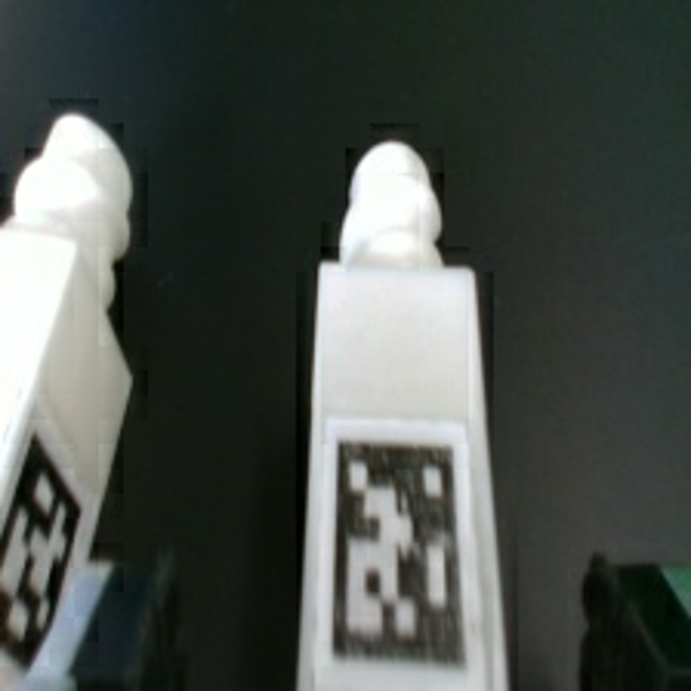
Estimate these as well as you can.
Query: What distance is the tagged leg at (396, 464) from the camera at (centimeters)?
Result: Roughly 8.0cm from the viewpoint.
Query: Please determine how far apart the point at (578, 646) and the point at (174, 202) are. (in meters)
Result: 0.121m or so.
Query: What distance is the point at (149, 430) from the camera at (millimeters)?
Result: 118mm.
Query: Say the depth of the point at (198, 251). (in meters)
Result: Looks like 0.136m.
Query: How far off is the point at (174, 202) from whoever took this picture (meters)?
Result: It's about 0.142m away.
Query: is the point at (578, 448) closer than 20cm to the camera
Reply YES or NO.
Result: YES
